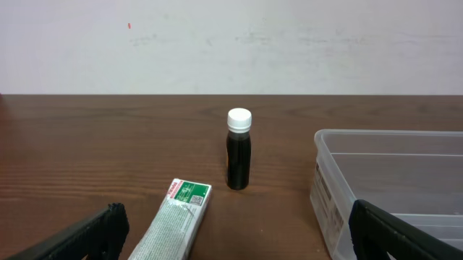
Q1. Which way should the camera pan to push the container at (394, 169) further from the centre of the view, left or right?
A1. left

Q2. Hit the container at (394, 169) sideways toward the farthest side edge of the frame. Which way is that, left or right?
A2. left

